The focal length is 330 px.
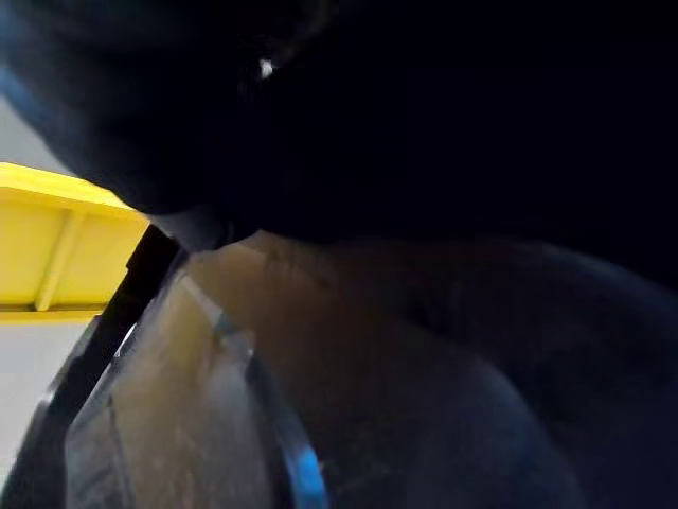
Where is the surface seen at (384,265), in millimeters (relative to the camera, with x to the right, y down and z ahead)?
(13, -1, 69)

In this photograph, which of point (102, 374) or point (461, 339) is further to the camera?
point (102, 374)

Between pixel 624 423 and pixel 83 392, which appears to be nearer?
pixel 624 423

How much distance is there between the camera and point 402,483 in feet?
0.279

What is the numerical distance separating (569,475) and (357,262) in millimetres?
71

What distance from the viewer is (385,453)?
0.125m

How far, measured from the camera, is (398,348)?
0.064 m

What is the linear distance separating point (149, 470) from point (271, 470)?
0.183ft

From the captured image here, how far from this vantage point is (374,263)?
70 mm

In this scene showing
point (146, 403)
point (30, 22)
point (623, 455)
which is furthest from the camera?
point (146, 403)

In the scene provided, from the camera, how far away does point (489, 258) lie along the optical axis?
63 mm

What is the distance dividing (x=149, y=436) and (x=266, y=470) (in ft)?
0.166

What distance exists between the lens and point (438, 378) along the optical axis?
0.061m

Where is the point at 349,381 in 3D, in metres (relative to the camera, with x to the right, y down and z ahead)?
(0.005, 0.021, 0.065)

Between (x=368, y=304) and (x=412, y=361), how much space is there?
1.4 centimetres

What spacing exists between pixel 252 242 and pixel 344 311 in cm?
3.2

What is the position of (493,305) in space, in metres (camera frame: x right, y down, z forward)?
(0.031, 0.006, 0.061)

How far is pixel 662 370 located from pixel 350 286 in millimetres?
57

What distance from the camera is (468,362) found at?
6.0cm

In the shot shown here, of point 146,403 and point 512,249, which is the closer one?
point 512,249

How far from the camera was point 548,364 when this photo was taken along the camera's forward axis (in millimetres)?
56

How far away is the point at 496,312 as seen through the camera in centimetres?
6.1

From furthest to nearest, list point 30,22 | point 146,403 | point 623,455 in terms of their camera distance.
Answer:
point 146,403
point 623,455
point 30,22
